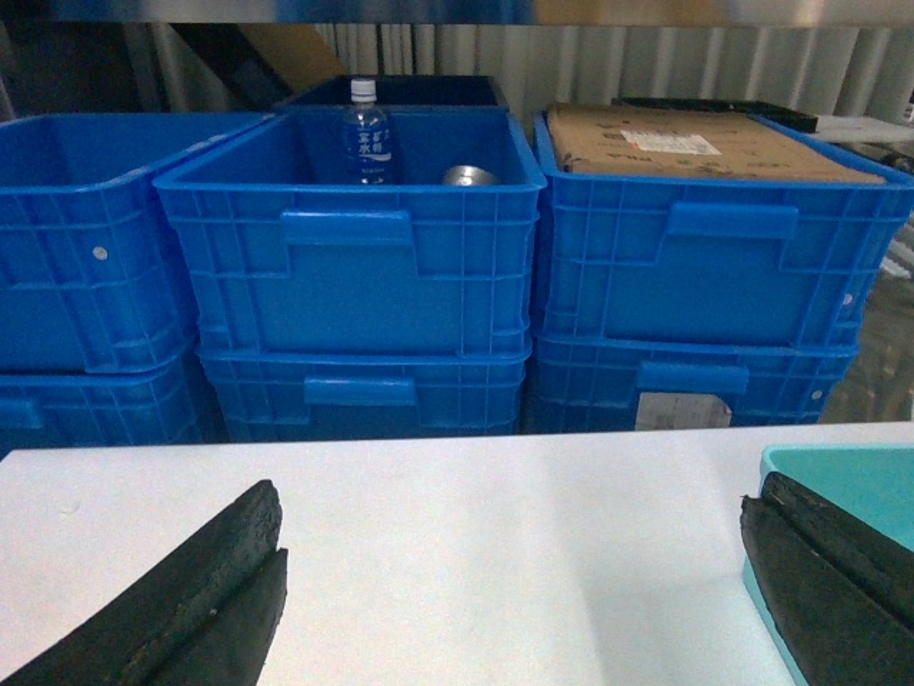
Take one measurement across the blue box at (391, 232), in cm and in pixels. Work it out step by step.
Actual size ≈ 28.7 cm
Endpoints: (177, 232), (531, 232)
Size in the image = 531 - 177 = 354 px
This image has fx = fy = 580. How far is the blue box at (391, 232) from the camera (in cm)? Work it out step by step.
Depth = focal length × actual size / size in the image = 580 × 28.7 / 354 = 47.0 cm
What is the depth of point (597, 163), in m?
0.50
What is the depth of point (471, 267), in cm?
48.7
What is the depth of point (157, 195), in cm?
47.5
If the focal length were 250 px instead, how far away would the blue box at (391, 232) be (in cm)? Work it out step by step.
Depth = focal length × actual size / size in the image = 250 × 28.7 / 354 = 20.3 cm
